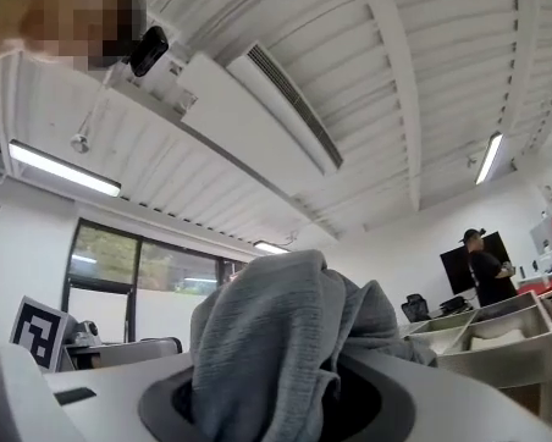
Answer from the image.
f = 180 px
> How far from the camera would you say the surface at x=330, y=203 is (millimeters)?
Depth: 3086 mm.
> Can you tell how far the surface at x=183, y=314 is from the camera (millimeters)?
2607 mm from the camera.
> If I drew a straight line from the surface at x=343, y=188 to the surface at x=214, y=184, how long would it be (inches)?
They're about 74.8 in apart.
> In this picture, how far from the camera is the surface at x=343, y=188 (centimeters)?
It's about 277.4 cm away.
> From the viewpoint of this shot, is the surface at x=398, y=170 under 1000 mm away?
No
